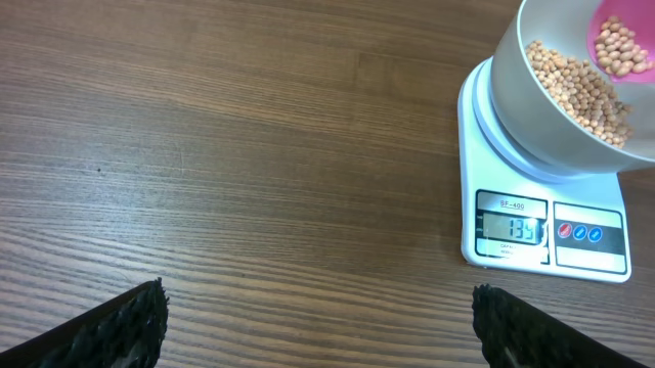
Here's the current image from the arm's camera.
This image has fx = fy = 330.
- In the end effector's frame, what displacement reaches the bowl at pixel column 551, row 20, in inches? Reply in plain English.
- 8.0 in to the right, 2.9 in up and 10.4 in forward to reach the bowl at pixel column 551, row 20.
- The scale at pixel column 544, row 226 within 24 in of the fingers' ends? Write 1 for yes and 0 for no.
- 1
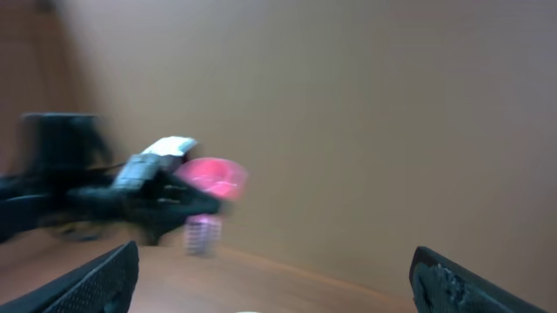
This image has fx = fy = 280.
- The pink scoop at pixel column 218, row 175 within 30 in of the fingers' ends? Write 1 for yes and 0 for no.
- 1
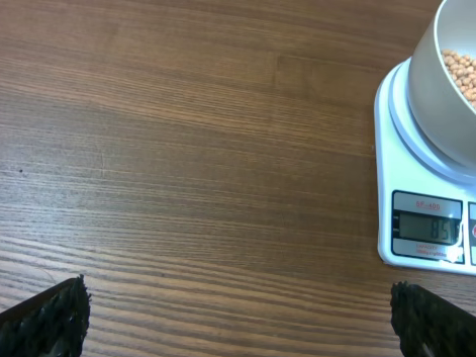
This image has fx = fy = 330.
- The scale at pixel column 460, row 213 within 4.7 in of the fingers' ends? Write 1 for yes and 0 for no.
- 0
